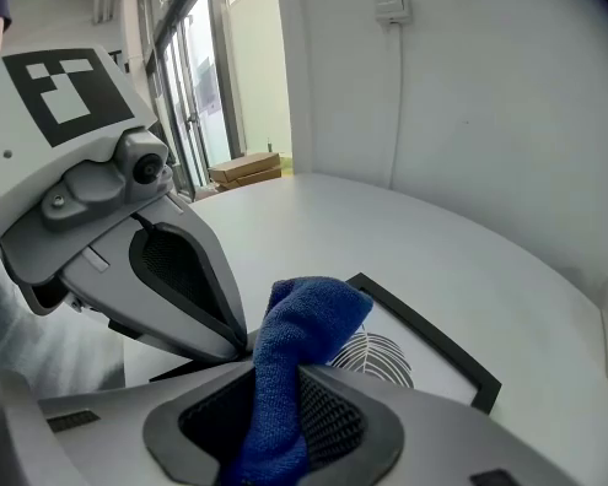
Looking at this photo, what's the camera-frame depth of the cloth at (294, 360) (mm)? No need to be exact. The camera is 93 millimeters from the cloth at (294, 360).
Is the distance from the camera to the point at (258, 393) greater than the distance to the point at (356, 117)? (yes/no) No.
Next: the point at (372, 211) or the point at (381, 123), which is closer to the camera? The nearer one is the point at (372, 211).
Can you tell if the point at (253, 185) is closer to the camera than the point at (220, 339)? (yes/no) No.
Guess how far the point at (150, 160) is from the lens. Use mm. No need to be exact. Estimated at 76 millimeters.
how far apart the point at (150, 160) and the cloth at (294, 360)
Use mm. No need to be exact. Looks like 136 millimeters.
